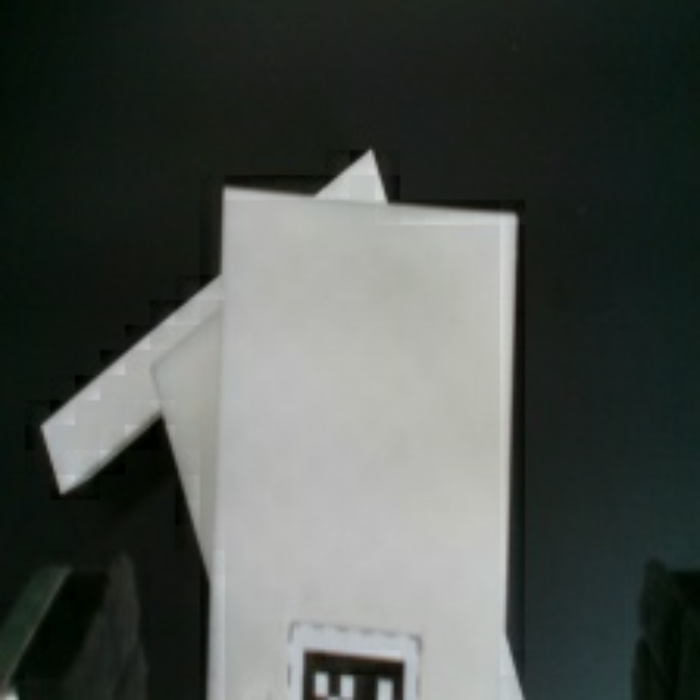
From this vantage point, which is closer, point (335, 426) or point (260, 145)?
point (335, 426)

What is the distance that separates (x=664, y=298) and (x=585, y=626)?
11.2 cm

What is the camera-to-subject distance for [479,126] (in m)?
0.271

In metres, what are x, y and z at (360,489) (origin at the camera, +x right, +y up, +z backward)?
(0.001, -0.016, -0.098)

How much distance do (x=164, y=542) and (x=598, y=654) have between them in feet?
0.781

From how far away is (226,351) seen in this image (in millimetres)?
97

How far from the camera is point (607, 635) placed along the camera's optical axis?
274mm

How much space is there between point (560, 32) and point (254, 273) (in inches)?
9.47

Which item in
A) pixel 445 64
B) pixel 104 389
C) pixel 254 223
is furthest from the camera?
pixel 445 64

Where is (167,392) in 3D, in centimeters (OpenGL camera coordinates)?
(-4.8, -0.7, -12.6)

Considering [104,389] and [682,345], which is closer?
[104,389]

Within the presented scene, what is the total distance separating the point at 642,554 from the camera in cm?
27.5

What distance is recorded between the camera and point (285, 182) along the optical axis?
0.265 meters

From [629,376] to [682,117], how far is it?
88mm

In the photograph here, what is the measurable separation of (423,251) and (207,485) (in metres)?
0.067

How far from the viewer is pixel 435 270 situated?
96 millimetres

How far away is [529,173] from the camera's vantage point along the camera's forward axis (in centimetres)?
27.3

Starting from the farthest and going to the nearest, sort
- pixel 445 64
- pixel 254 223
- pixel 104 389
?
pixel 445 64 → pixel 104 389 → pixel 254 223

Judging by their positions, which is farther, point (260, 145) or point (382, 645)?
point (260, 145)

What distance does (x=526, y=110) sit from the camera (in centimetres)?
27.3

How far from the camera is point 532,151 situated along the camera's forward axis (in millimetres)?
273

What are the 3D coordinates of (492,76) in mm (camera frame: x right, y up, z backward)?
(75, 83, -272)

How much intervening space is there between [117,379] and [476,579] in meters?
0.188
